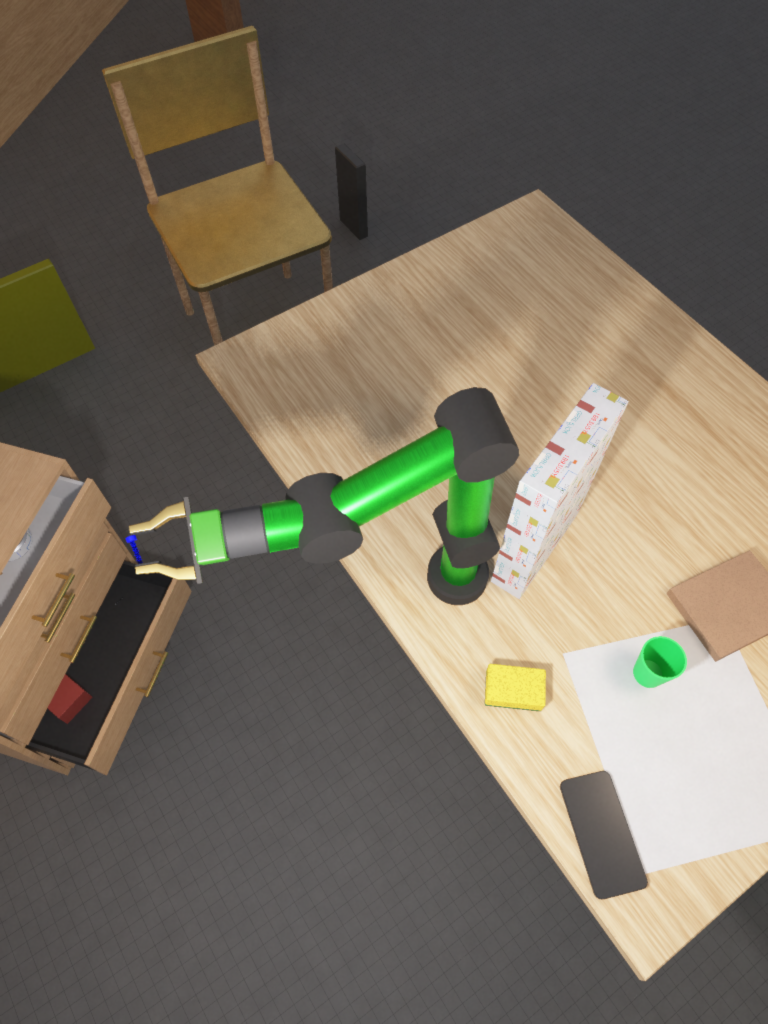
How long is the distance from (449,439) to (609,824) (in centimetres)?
60.2

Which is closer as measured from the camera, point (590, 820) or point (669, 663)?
point (590, 820)

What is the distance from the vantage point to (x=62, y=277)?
2.72 meters

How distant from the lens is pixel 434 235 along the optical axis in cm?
281.1

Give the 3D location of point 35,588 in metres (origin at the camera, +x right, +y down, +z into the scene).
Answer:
(-0.661, 0.145, 1.407)

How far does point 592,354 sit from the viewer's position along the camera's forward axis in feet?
4.81

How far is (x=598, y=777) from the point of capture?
1066mm

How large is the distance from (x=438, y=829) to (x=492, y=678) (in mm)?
855

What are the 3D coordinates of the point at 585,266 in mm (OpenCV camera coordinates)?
(430, -524, 1585)

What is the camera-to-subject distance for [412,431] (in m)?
1.38

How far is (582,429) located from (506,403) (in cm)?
42.9

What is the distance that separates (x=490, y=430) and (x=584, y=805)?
57.5 centimetres

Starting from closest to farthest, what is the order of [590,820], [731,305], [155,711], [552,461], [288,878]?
[552,461] < [590,820] < [288,878] < [155,711] < [731,305]

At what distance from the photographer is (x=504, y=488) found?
1.31 m

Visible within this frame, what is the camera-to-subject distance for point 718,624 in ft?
3.82

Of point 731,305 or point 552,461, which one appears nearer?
point 552,461

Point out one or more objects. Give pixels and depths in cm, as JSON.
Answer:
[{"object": "cup", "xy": [659, 662], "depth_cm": 114.4}, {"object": "box", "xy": [556, 488], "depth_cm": 94.6}]

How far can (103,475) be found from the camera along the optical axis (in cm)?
229.6
